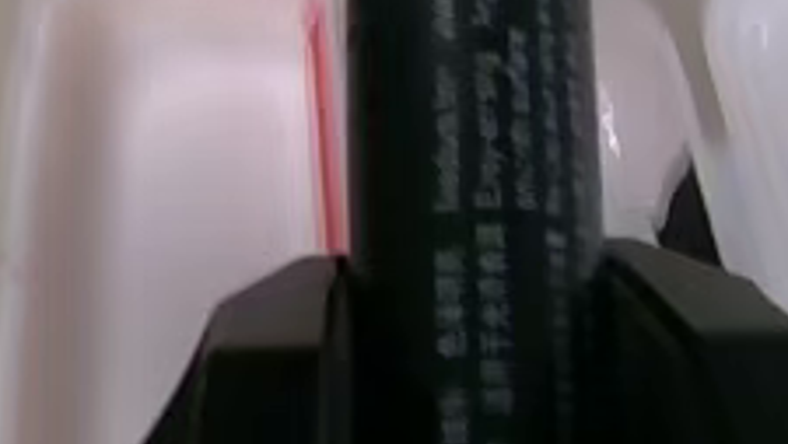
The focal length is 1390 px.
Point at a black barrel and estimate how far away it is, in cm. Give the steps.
Position in the image: (471, 8)
Edges: (348, 99), (593, 99)
Span in the image = 593 − 348 = 245 px
Physical span ≈ 1.7 cm
Distance from the camera = focal length × physical span ÷ span in the image = 1390 × 1.7 ÷ 245 = 9.6 cm
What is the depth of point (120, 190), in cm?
18.3
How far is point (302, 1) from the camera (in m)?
0.194
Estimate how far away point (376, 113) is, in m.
0.094
